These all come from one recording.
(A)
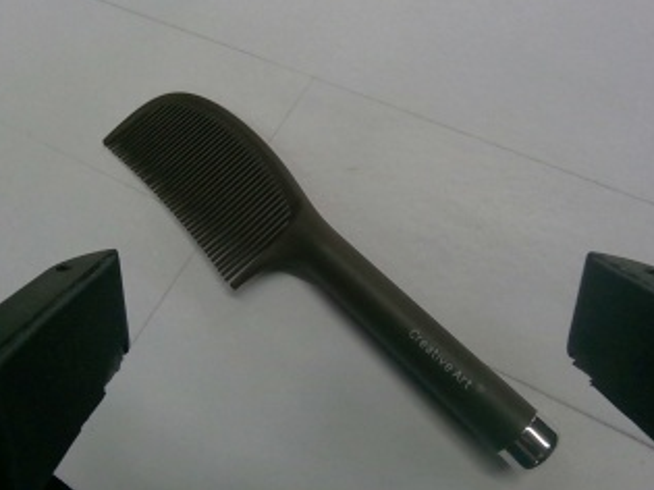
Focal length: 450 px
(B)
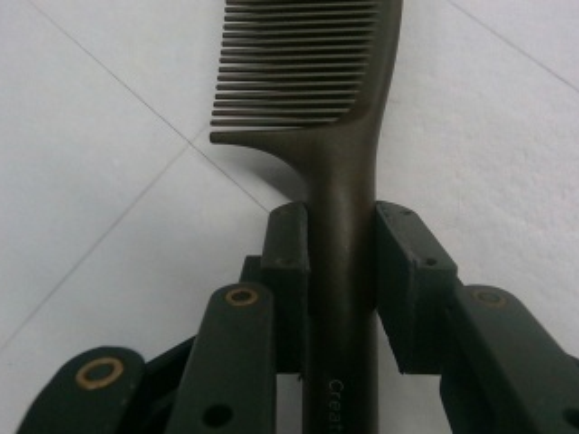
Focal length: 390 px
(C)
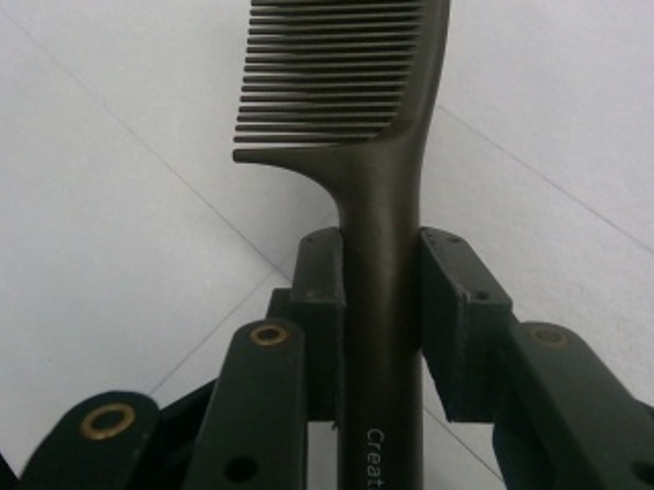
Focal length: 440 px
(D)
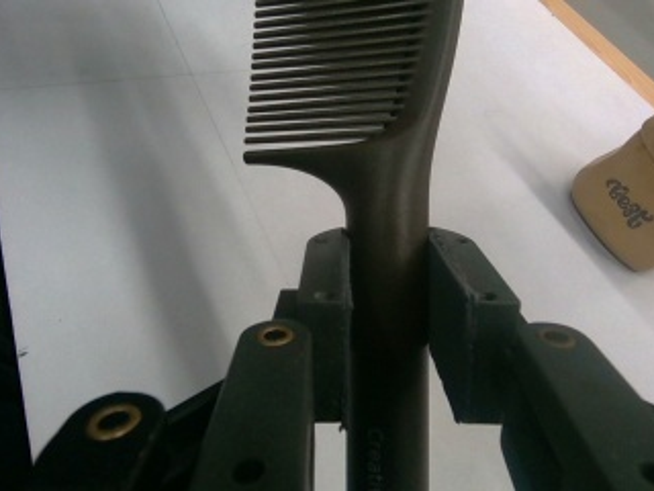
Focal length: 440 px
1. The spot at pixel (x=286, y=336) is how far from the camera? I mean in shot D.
Around 7.2 cm.
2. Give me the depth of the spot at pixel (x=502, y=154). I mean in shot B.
That's 12.1 cm.
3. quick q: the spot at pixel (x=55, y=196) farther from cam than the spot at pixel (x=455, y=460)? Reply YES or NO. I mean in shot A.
YES
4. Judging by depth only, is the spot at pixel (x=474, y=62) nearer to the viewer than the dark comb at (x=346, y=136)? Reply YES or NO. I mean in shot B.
NO
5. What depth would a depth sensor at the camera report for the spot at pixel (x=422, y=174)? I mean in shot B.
About 12.3 cm.
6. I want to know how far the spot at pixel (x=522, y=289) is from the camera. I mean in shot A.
The depth is 18.2 cm.
